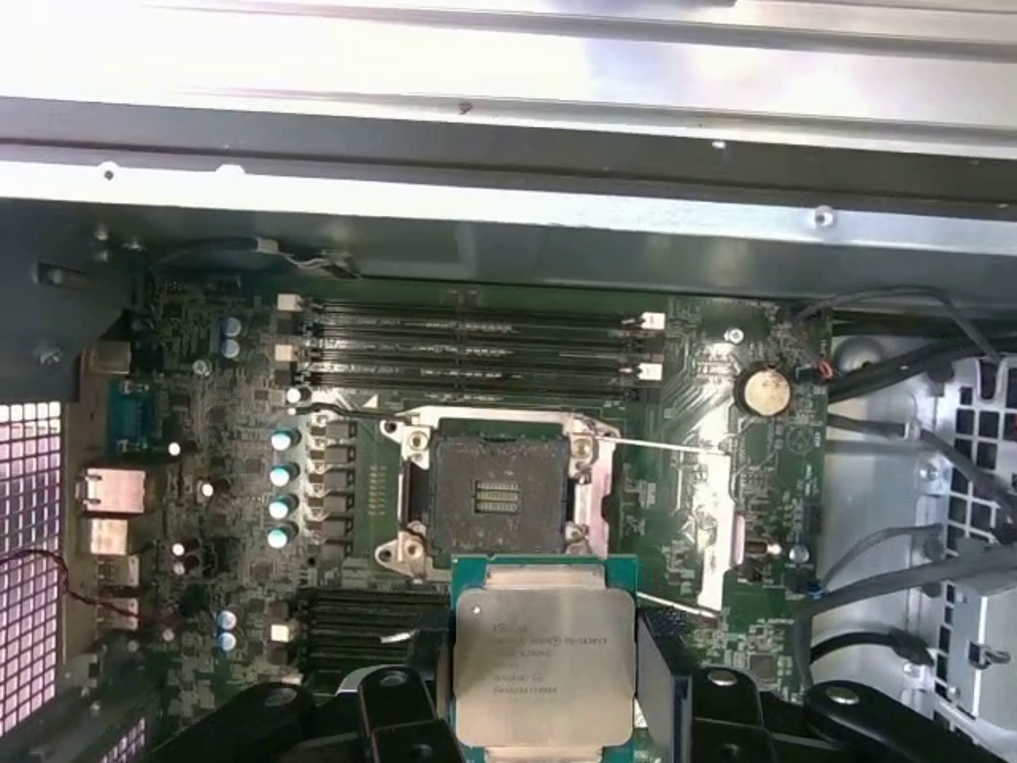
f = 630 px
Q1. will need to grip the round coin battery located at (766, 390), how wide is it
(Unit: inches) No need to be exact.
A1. Somewhere near 1 inch.

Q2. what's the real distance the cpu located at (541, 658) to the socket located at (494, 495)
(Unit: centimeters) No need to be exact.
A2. Around 13 centimeters.

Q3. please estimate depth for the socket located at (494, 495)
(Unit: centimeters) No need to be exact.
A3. Depth: 27 centimeters.

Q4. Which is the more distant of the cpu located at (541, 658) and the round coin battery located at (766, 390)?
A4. The round coin battery sits farther back.

